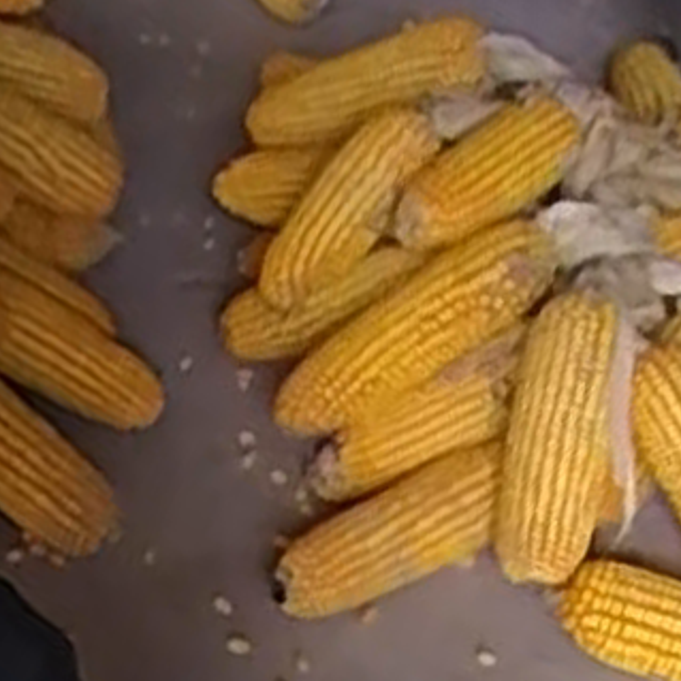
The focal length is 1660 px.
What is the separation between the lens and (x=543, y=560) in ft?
3.123

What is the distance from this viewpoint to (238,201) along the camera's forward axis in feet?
3.855

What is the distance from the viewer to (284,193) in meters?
1.150

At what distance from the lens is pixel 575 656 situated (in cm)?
93.7

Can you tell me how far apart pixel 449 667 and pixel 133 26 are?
738mm

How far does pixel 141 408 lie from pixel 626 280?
0.308m

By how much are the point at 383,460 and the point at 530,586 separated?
4.66 inches

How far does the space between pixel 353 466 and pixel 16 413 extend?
20.7 centimetres

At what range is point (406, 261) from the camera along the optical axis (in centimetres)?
105.3

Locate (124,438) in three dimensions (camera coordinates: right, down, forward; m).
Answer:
(-0.143, 0.065, 1.088)

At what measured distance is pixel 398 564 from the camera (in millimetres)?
946

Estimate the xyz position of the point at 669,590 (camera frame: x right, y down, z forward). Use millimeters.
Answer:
(182, 138, 918)

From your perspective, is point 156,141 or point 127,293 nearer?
point 127,293

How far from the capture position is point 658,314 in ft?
3.465

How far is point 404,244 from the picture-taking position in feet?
3.450

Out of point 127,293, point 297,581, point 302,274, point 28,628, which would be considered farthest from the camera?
point 127,293

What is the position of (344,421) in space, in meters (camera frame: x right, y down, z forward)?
(0.003, 0.049, 1.002)

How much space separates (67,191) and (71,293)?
0.091 m

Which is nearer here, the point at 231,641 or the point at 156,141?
the point at 231,641

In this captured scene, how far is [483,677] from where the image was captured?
93.2cm

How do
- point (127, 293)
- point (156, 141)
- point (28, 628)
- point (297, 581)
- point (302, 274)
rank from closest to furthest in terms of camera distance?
1. point (28, 628)
2. point (297, 581)
3. point (302, 274)
4. point (127, 293)
5. point (156, 141)

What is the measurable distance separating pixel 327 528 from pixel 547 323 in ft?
0.570
